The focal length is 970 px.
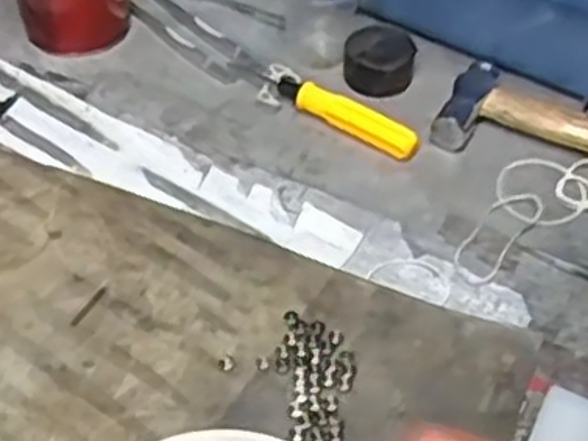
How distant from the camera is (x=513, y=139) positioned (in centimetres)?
51.4

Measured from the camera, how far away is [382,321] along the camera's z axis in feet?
1.411

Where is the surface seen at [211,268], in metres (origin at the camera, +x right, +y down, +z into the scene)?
(-0.038, 0.023, 0.453)

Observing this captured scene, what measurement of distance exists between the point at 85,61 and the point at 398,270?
0.222 meters

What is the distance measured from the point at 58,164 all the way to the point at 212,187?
0.080 meters

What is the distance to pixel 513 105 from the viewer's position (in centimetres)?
51.3

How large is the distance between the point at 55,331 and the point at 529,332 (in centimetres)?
20.9

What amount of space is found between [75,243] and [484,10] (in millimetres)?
249

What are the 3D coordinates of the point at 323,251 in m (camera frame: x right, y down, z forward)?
(0.014, 0.015, 0.460)

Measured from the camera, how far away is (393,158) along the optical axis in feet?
1.657

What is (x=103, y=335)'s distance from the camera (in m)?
0.427

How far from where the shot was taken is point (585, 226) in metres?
0.471

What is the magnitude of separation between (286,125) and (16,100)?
144 mm

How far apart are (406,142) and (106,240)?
0.158m

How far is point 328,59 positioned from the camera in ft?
1.825

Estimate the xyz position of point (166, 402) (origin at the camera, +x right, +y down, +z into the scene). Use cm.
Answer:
(-5.3, 7.6, 40.4)

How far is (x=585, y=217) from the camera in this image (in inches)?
18.68

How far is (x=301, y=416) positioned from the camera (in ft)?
1.299
